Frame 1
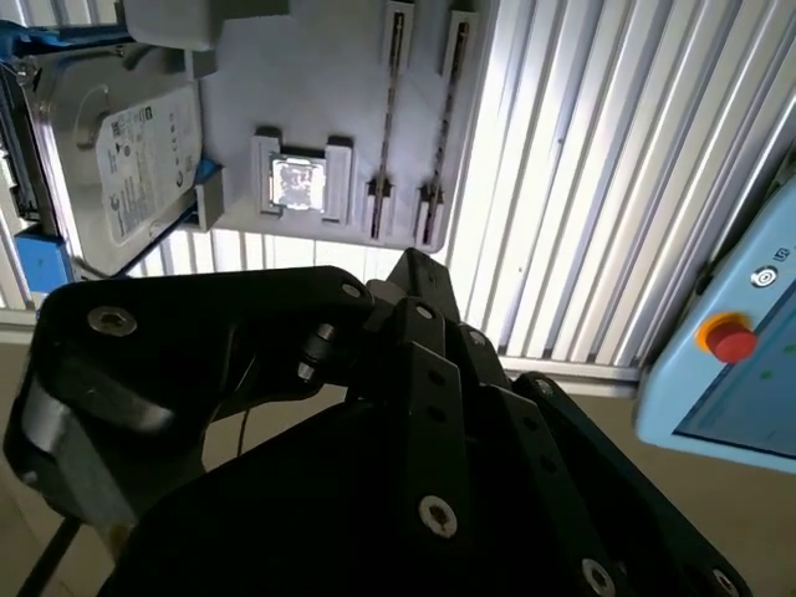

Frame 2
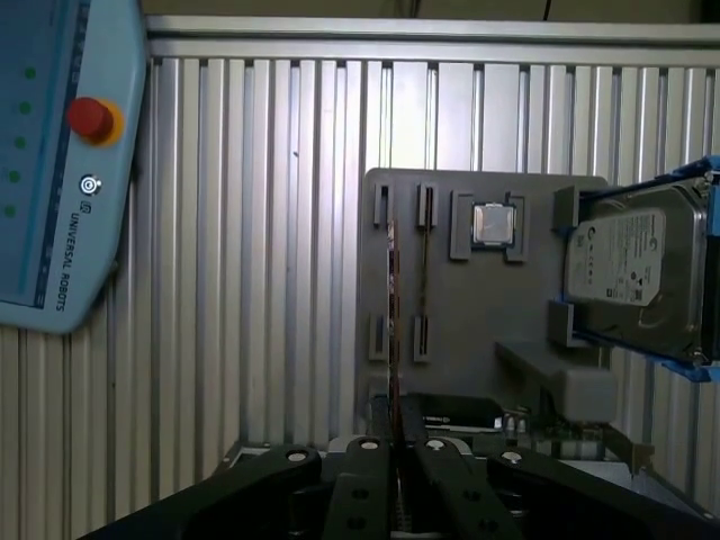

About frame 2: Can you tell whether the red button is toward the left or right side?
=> left
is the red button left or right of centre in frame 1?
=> right
